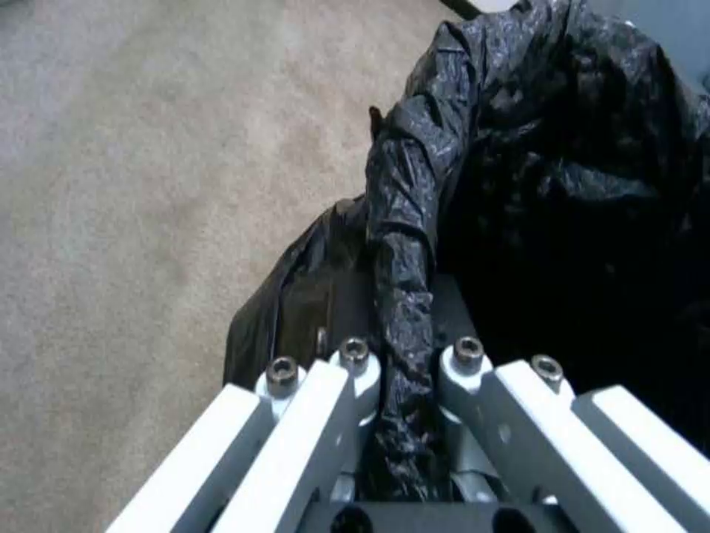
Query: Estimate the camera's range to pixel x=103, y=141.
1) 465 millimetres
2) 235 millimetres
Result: 1
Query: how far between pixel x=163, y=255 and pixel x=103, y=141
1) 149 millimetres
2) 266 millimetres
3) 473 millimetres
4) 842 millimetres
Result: 1
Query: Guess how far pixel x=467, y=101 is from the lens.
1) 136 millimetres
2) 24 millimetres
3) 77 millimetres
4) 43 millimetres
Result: 1
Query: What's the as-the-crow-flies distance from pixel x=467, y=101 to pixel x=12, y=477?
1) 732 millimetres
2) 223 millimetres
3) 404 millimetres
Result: 3
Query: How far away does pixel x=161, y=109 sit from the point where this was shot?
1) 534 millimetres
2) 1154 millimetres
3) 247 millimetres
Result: 1
